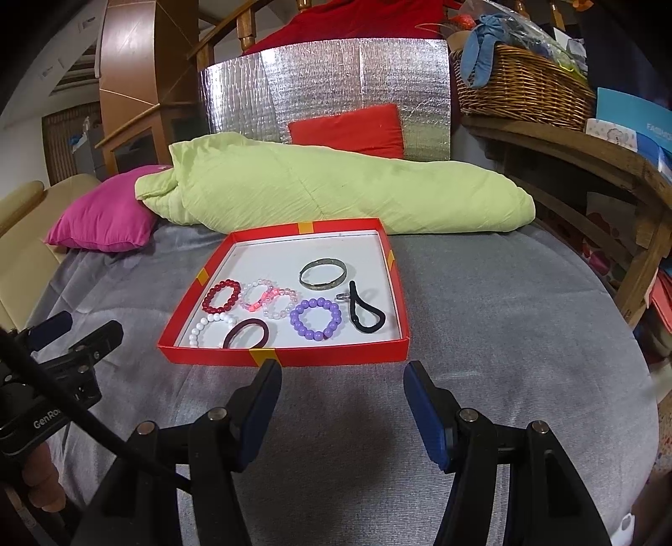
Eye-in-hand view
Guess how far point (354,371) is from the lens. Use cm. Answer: 22.5 centimeters.
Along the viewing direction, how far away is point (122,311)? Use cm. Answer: Roughly 32.8 centimeters from the viewpoint.
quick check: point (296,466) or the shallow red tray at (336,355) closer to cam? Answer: Point (296,466) sits closer.
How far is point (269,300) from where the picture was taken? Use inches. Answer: Estimated at 12.0 inches.
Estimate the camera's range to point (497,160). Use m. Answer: 0.823 meters from the camera.
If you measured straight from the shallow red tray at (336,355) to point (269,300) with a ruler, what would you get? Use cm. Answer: 12.7 centimeters or so.
